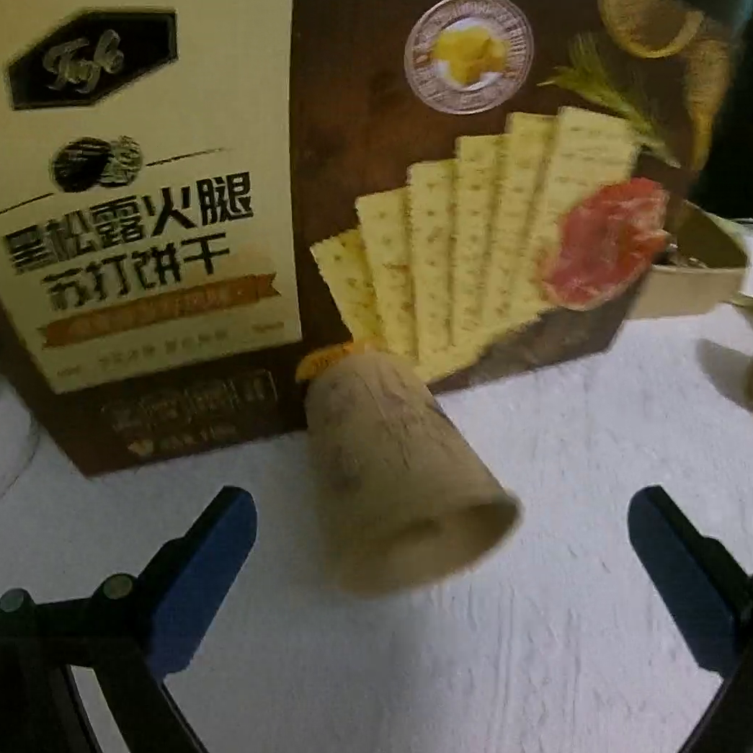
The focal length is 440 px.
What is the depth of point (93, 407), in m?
0.144
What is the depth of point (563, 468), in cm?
22.4
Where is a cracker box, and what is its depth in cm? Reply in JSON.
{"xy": [172, 174], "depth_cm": 10.0}
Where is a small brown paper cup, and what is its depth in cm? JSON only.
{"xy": [399, 473], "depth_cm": 13.6}
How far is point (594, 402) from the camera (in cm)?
25.8
